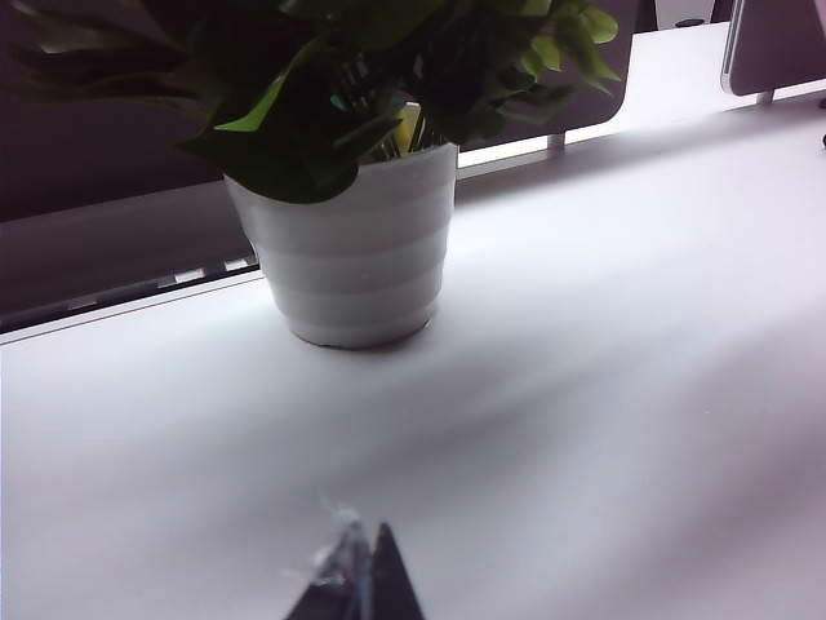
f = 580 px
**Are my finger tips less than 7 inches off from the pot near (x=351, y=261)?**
no

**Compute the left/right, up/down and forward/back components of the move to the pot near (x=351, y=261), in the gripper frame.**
left 1.4 inches, then down 2.5 inches, then forward 9.9 inches

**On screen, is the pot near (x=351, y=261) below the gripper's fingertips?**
no

